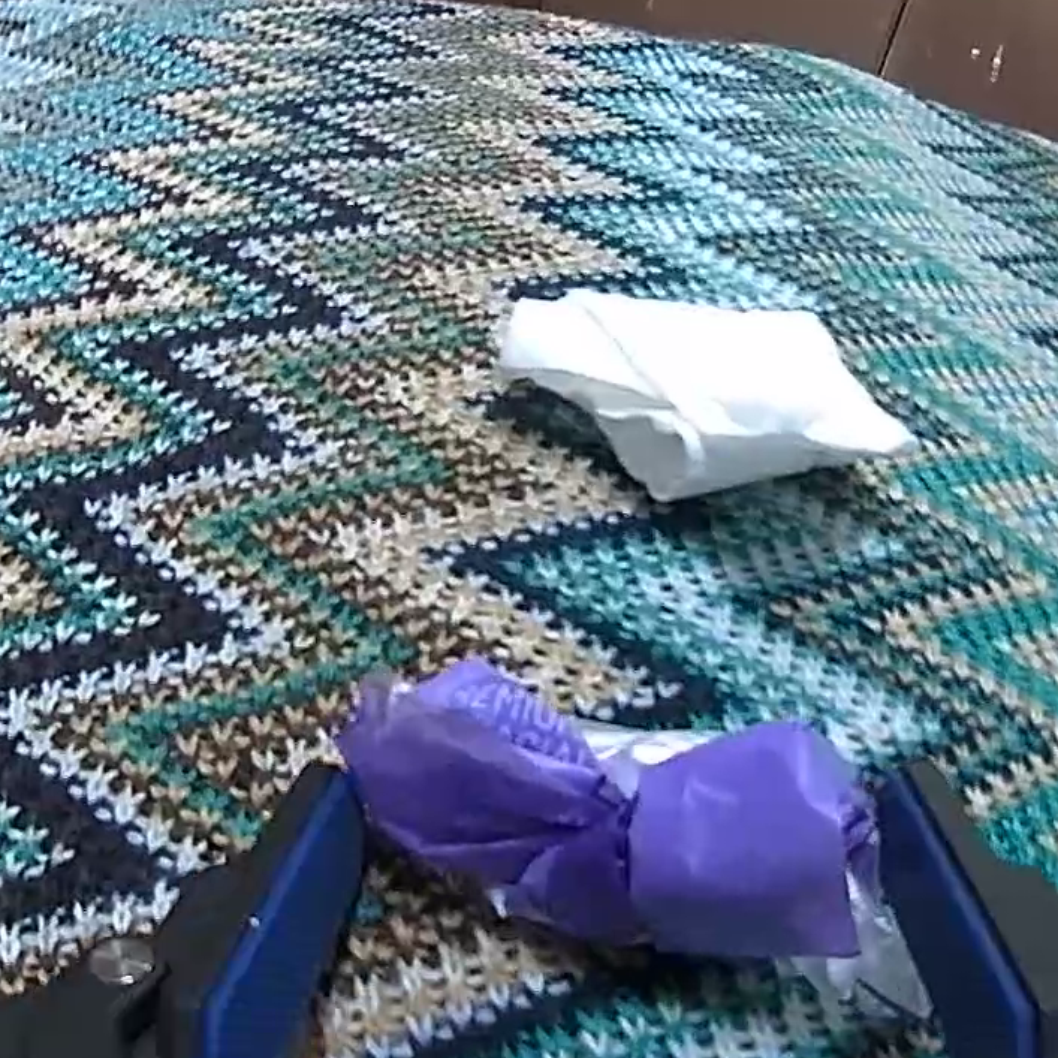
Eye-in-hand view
how long is the thing, the folded white tissue at x=710, y=385
Use m. Number only.
0.073
Work out whether the folded white tissue at x=710, y=385 or the purple wrapper at x=618, y=841 is the more distant one.
folded white tissue
Checking: how far is the zigzag-patterned cloth at x=35, y=452 from the folded white tissue at x=710, y=385 (m)? Number only.
0.132
